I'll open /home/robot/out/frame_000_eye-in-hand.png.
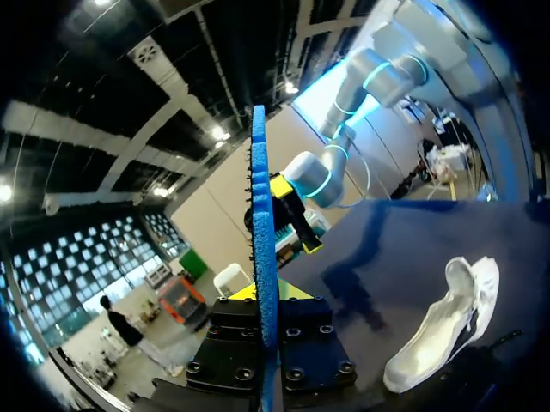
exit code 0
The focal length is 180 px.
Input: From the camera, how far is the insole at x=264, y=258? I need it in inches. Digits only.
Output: 2.7
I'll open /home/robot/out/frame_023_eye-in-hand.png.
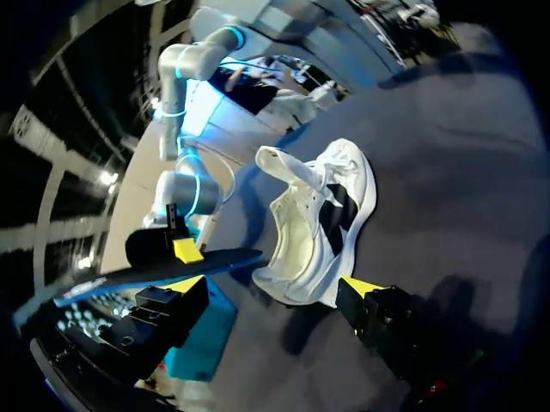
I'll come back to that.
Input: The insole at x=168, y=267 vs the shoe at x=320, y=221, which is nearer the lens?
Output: insole
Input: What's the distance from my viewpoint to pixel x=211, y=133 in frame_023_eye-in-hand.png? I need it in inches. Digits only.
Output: 82.7
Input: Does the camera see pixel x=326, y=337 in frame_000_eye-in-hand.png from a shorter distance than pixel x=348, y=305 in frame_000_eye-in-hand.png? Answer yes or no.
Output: yes
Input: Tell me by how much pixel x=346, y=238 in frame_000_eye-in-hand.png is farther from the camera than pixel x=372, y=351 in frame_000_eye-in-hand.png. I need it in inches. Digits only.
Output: 21.6
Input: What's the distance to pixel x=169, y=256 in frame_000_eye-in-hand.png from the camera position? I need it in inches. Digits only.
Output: 259.5
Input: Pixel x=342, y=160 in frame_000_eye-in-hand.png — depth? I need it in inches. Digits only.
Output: 20.8
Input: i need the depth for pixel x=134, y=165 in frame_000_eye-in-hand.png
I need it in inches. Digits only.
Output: 176.1
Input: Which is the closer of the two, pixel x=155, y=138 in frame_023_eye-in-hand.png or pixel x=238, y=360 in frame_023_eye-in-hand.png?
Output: pixel x=238, y=360 in frame_023_eye-in-hand.png
